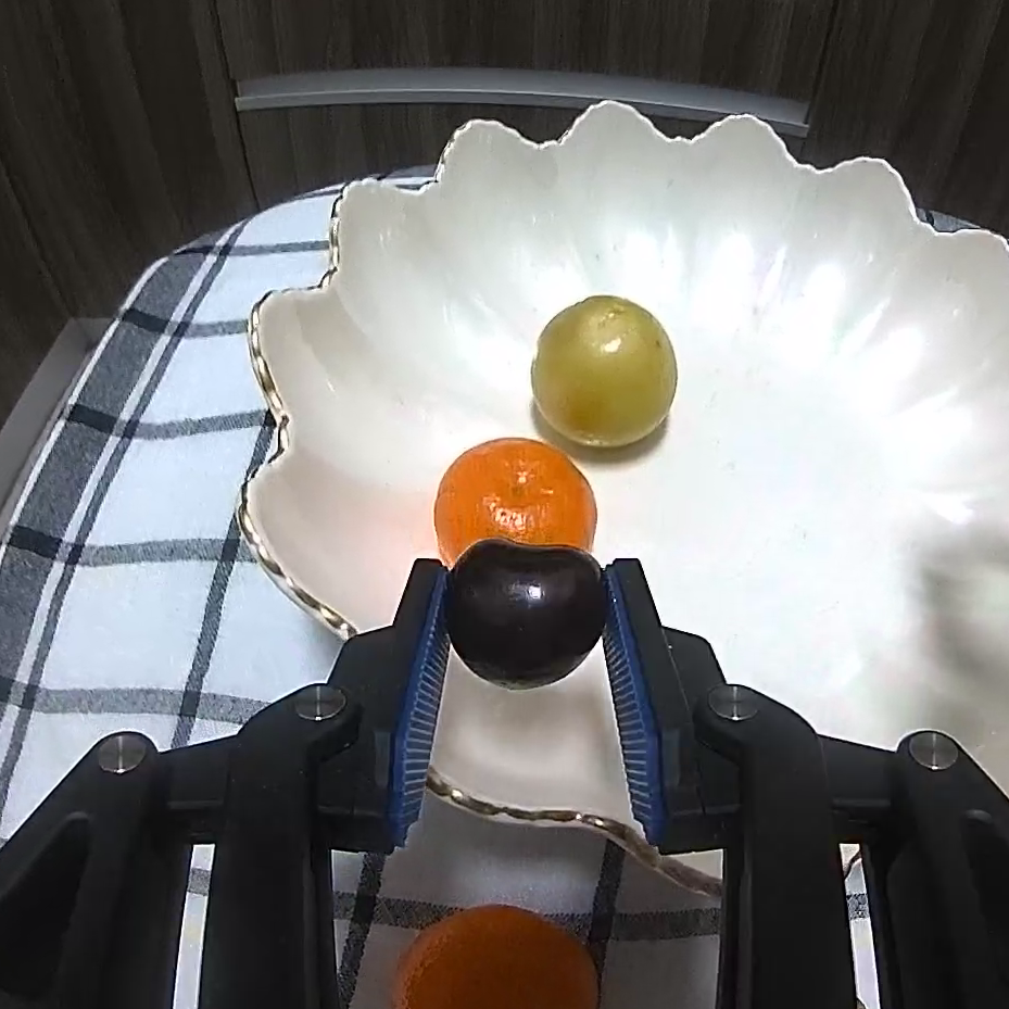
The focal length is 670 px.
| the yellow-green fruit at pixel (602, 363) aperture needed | 5 cm |
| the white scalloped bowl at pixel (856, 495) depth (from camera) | 22 cm |
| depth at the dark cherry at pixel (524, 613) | 11 cm |
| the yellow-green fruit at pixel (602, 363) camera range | 20 cm |
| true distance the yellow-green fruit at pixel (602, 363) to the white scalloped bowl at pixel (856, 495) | 11 cm |
